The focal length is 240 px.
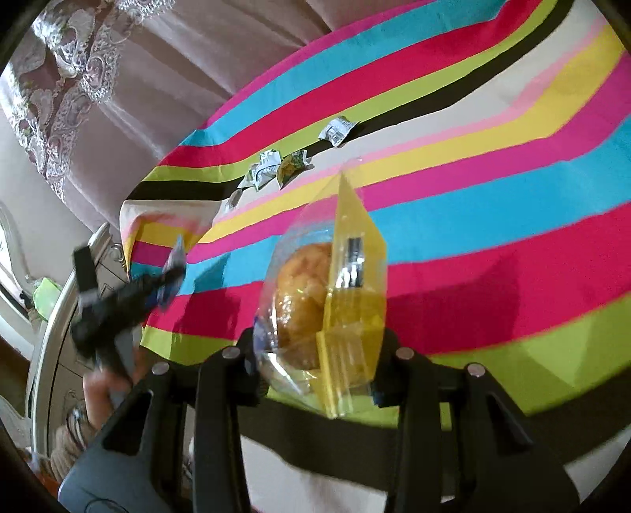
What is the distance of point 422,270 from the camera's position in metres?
0.15

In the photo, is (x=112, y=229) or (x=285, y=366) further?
(x=112, y=229)

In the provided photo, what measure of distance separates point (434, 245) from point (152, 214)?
0.46m

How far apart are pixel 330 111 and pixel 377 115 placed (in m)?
0.09

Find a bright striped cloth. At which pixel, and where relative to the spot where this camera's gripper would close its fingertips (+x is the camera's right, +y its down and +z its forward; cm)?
[493,237], offset (11.4, -4.2, 0.2)

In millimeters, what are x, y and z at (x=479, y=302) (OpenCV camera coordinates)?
(92, 33, 115)

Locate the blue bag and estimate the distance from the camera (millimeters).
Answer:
[178,260], 246 millimeters

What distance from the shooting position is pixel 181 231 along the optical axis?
16.67 inches

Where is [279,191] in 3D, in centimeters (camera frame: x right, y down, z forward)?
(-6.1, -8.3, 35.9)

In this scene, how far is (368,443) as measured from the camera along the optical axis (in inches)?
3.87

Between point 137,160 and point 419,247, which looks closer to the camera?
point 419,247

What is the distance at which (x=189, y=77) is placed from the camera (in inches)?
15.61

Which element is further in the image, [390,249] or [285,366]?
[390,249]

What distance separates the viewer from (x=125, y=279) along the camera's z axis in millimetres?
451

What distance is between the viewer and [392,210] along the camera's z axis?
7.88 inches

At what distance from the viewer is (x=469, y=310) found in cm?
11.6

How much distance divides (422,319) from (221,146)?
0.55m

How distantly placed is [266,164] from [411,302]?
14.00 inches

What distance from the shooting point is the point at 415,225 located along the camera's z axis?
6.93 inches

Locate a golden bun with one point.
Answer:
[299, 300]
